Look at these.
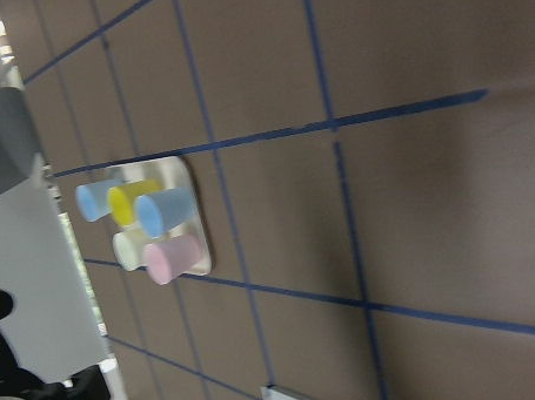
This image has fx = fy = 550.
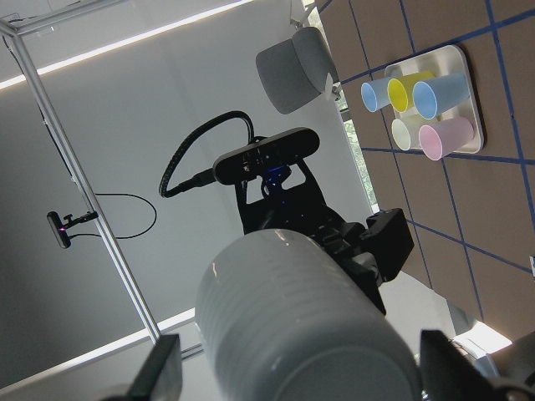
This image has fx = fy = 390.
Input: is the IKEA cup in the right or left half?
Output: right
